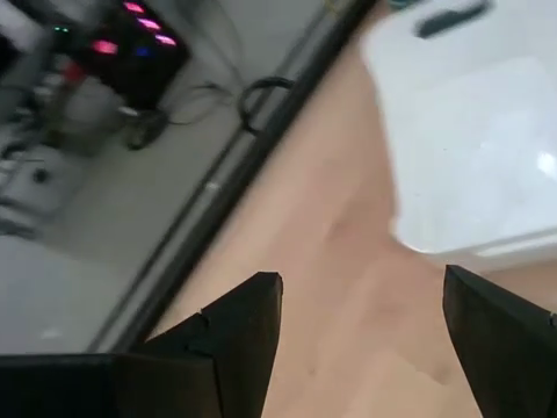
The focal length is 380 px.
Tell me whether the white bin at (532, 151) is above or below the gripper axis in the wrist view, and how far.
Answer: 4 mm up
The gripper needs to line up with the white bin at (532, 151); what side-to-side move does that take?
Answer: 141 mm right
